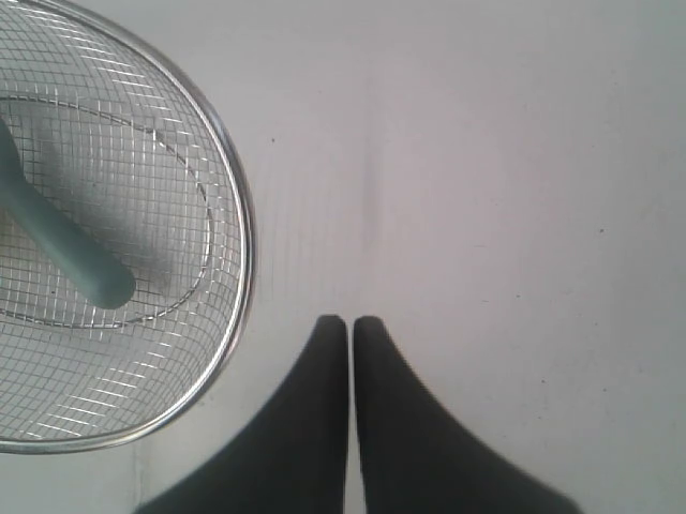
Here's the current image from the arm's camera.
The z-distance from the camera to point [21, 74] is 29.0 cm.
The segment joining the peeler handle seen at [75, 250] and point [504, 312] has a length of 21.9 cm.
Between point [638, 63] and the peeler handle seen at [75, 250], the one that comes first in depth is point [638, 63].
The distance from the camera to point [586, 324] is 24.3 cm.
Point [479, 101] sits 24.5 cm from the camera.
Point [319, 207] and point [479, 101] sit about 9.1 cm from each other.
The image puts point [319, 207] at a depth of 26.6 cm.
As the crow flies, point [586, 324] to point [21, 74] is 31.7 cm.
